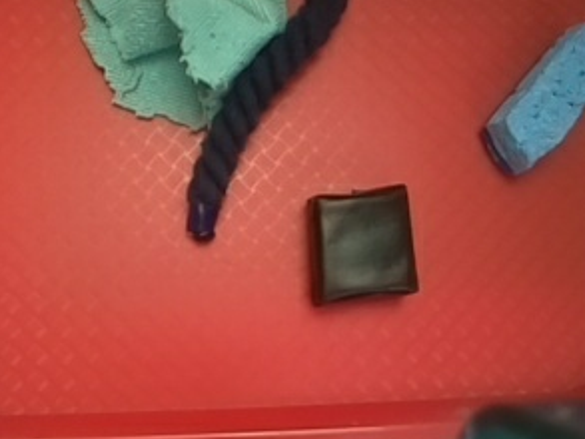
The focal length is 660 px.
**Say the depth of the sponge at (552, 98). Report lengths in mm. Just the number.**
315

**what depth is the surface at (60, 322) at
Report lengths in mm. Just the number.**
282

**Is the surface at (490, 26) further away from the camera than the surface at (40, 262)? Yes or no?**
yes

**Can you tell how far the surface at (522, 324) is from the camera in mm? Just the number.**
309

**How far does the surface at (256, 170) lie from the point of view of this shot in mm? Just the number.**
304

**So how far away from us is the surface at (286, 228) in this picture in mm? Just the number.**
302

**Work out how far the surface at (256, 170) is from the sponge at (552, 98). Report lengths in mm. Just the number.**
139

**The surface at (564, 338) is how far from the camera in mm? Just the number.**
311

